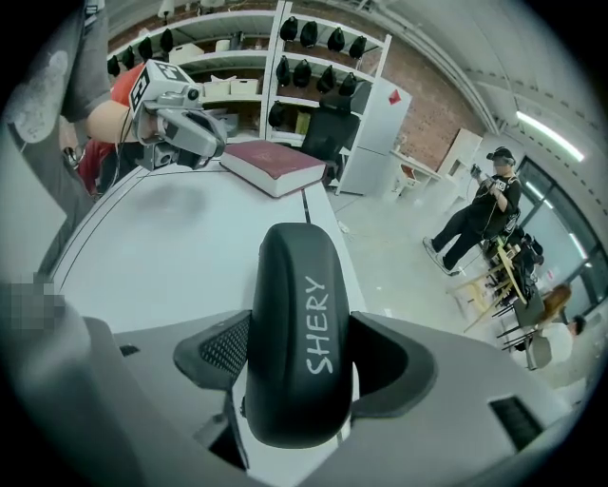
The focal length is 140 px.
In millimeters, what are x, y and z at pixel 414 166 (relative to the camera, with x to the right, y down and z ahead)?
(1722, -1151, 1759)

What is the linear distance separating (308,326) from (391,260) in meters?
1.569

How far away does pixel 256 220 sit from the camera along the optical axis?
0.689ft

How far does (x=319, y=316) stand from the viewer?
0.078 meters

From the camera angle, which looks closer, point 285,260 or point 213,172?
point 285,260

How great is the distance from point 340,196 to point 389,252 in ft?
3.340

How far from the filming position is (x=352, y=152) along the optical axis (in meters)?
1.482

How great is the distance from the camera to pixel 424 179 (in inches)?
77.36

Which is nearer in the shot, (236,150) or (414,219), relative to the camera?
(236,150)

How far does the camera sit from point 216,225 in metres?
0.189

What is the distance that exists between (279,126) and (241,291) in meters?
1.583

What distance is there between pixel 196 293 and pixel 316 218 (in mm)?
199

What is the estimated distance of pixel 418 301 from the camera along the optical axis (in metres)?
1.072

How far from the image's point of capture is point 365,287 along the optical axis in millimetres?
1101

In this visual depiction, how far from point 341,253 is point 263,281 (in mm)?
132

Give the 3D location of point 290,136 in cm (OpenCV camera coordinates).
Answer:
(-14.8, -113.6, 135.8)

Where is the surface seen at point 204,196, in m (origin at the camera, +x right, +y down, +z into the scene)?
(-0.182, -0.082, 0.227)

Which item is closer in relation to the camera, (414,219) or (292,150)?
(292,150)

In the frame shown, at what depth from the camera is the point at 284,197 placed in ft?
0.855

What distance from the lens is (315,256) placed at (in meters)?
0.096

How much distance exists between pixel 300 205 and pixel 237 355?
0.228 meters

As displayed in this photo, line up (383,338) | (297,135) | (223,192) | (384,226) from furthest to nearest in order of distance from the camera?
(384,226) → (297,135) → (223,192) → (383,338)

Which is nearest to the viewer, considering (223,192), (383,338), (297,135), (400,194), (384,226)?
(383,338)
